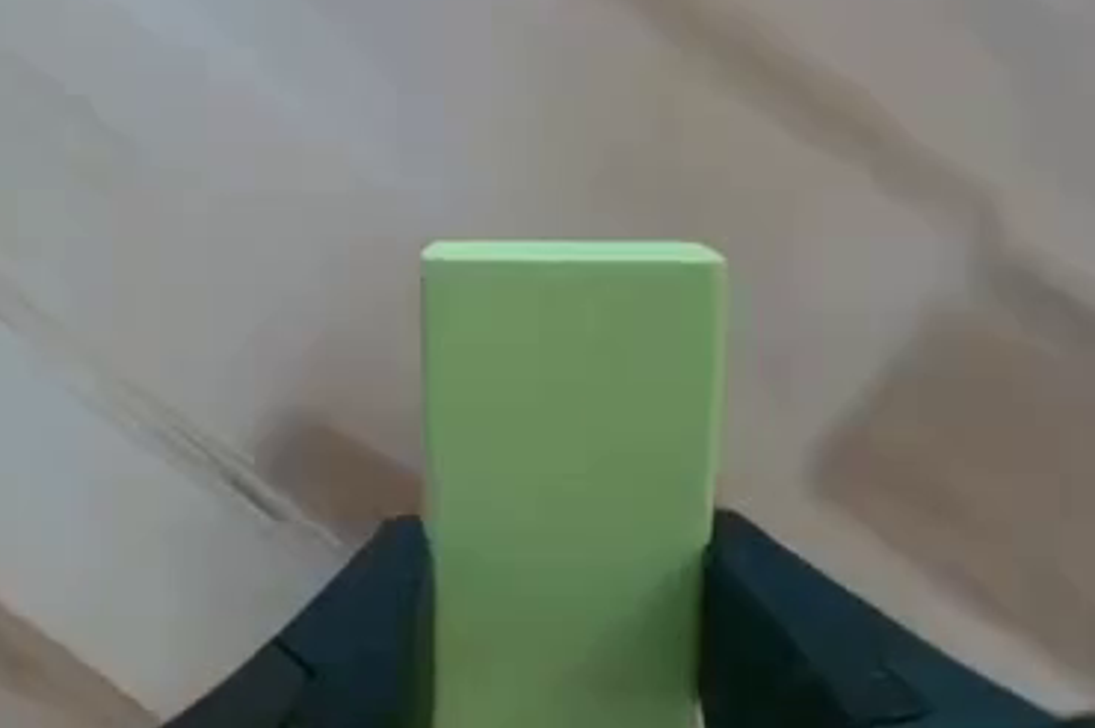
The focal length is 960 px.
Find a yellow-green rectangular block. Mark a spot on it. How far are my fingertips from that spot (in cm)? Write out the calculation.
Where the fingertips would meet: at (555, 557), depth ~ 10.9 cm
Yellow-green rectangular block: at (572, 327), depth ~ 8.9 cm
Forward = object depth - fingertip depth = 8.9 - 10.9 = -2.0 cm
Right of the fingertips ~ 0.0 cm
Down from the fingertips ~ -2.5 cm
Distance = sqrt(forward**2 + right**2 + down**2) = sqrt((-2.0)**2 + 0.0**2 + (-2.5)**2) = 3.2 cm
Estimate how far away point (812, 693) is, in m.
0.07
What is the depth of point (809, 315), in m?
0.12
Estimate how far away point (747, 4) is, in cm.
11.7
